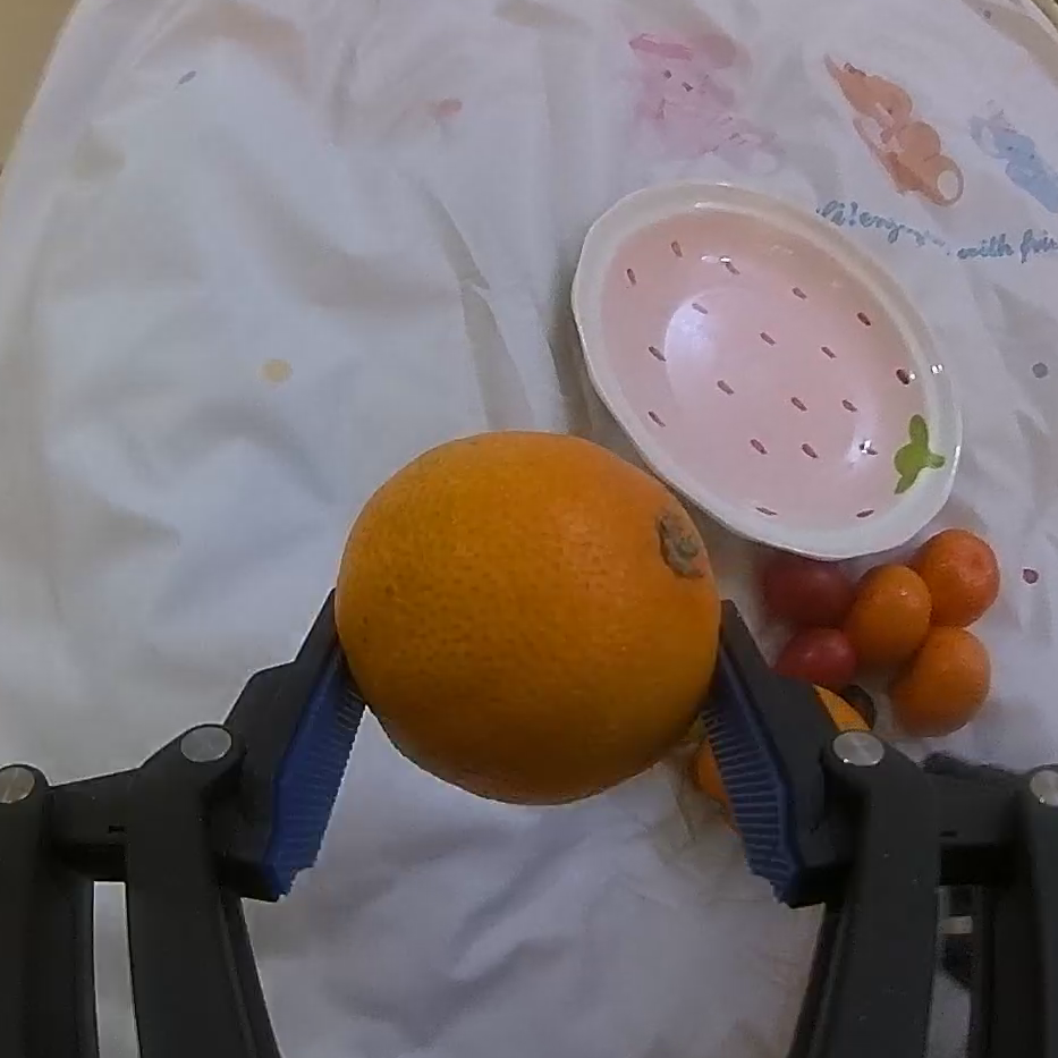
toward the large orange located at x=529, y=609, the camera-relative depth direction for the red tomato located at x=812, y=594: closer
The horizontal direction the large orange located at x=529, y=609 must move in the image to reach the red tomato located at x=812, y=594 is right.
